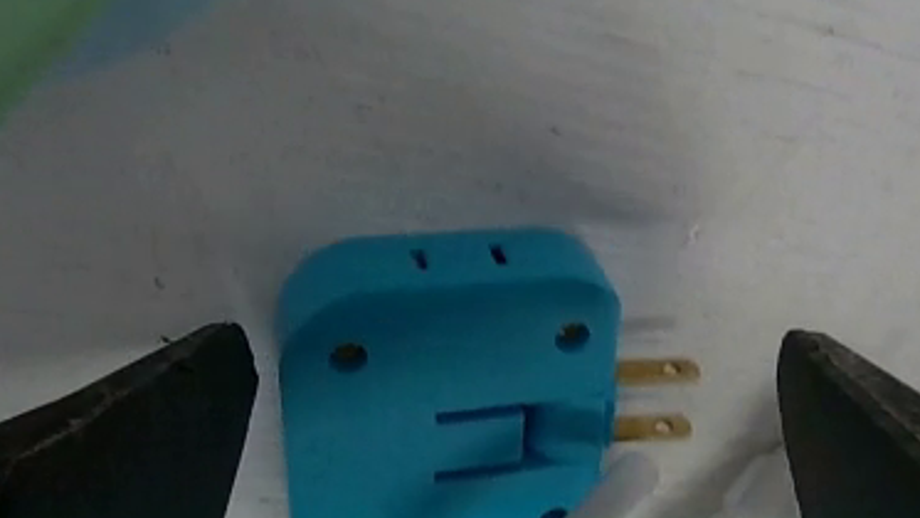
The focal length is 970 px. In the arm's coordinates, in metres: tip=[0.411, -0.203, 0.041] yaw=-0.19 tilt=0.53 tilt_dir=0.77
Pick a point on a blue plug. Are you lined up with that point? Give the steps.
Blue plug: at (447, 358)
Where the gripper would land: (501, 334)
Offset right in the image ≈ -0.009 m
Offset up in the image ≈ -0.004 m
Image right, in the arm's axes = (cos(yaw), sin(yaw)) = (cos(-0.19), sin(-0.19)) = (0.982, -0.189)
Image up, in the arm's axes = (-sin(yaw), cos(yaw)) = (0.189, 0.982)
Move = offset right × image right + offset up × image up = -0.009 × (0.982, -0.189) + (-0.004) × (0.189, 0.982) = (-0.010, -0.002) m
New position = tip + move = (0.411, -0.203) + (-0.010, -0.002) = (0.401, -0.205) m
Length of the move = √((-0.010)² + (-0.002)²) = 0.010 m
Lined up (within 0.02 m)? 0.010 < 0.02, so yes
